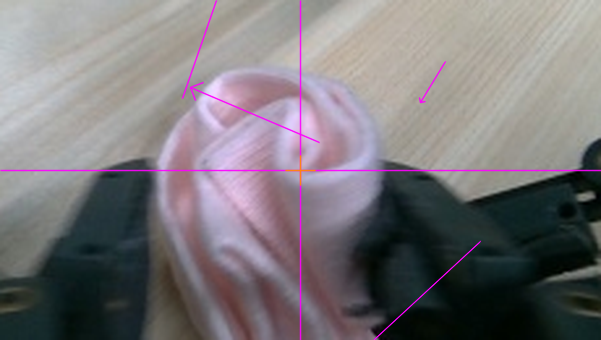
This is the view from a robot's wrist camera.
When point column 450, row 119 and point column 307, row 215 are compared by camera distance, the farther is point column 450, row 119.
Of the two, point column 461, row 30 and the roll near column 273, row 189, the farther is point column 461, row 30.
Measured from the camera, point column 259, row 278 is 3.7in away.
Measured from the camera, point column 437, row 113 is 7.0in away.
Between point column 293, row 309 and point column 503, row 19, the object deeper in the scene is point column 503, row 19.
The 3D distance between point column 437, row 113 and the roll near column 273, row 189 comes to 3.8in.
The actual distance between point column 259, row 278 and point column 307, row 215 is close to 0.5in.
